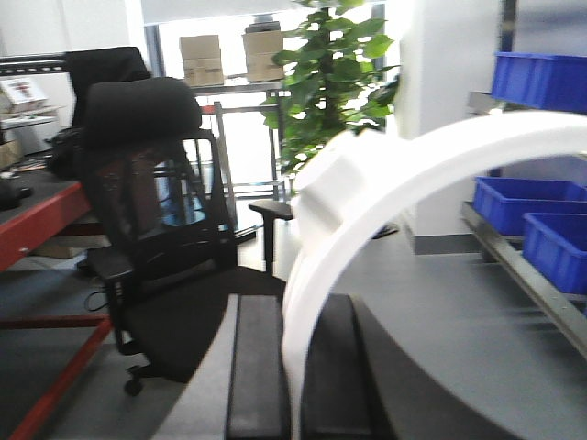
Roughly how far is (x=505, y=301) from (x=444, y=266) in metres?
0.373

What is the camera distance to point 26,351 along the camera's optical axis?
75.55 inches

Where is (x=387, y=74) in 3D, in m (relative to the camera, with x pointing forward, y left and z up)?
(2.691, -0.564, 0.785)

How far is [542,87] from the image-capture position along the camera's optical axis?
56.56 inches

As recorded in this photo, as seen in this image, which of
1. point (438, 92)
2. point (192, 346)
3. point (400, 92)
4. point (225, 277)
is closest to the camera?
point (192, 346)

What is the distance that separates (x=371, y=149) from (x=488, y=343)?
1890 millimetres

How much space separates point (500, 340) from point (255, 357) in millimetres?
1915

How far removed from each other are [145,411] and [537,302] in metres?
1.371

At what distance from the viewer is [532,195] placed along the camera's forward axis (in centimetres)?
204.8

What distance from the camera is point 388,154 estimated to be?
87 mm

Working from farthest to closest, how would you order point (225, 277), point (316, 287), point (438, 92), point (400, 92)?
point (400, 92) → point (438, 92) → point (225, 277) → point (316, 287)

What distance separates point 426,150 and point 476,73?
2.211 meters

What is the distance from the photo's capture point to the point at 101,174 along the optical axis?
57.65 inches

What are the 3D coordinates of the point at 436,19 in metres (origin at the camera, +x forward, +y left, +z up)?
(2.013, -0.635, 0.829)

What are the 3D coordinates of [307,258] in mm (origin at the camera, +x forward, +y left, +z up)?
(87, -3, -10)

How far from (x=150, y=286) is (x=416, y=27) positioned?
165.2 cm

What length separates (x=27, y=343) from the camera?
6.478 ft

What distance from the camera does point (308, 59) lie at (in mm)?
2526

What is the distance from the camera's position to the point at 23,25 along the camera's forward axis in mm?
2841

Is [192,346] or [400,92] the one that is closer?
[192,346]

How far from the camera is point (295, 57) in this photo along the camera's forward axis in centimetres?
255.9

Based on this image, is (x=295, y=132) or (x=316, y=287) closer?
(x=316, y=287)

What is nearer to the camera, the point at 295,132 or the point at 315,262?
the point at 315,262
